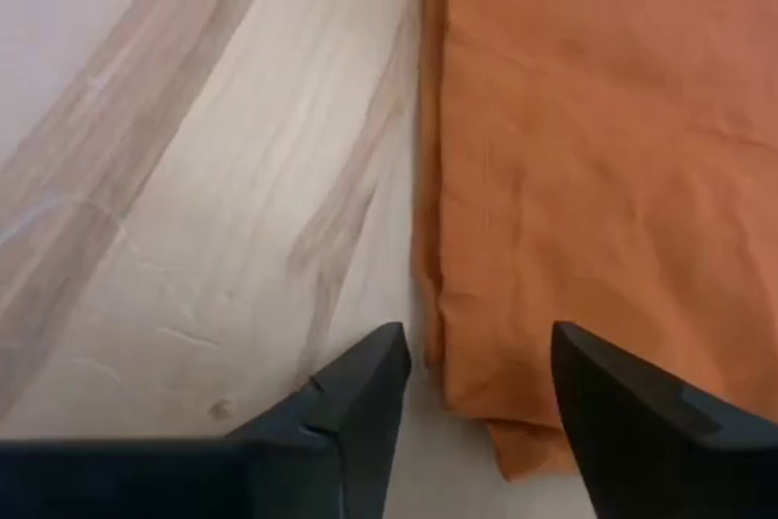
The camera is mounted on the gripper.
Is the gripper pointing at the cloth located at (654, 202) tightly enough, meaning within 1 inch?
Options: Yes | No
No
Along the gripper's pointing direction, would the cloth lie beyond a 0.8 inches advance?
Options: No | Yes
Yes
